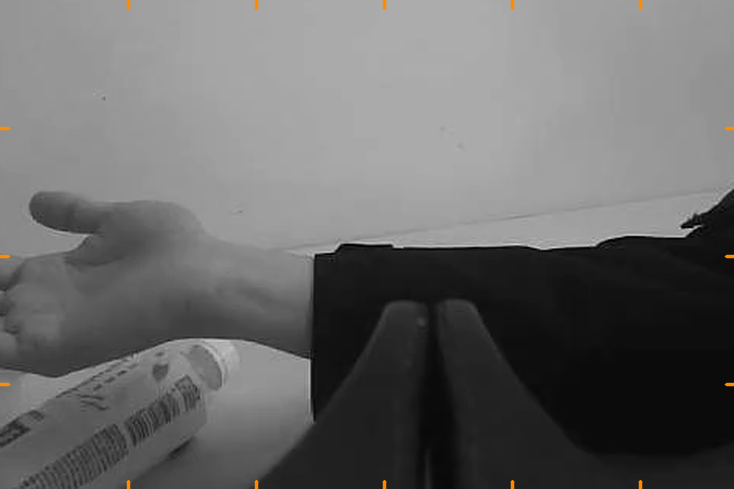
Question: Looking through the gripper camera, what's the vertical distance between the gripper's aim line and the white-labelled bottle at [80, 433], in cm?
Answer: down 21.2 cm

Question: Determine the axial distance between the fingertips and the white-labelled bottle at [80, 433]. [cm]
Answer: 23.0 cm

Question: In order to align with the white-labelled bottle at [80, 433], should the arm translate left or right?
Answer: left

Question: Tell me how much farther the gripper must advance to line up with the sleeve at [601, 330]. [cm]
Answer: 19.5 cm

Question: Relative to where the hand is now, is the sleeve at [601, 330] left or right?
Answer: right

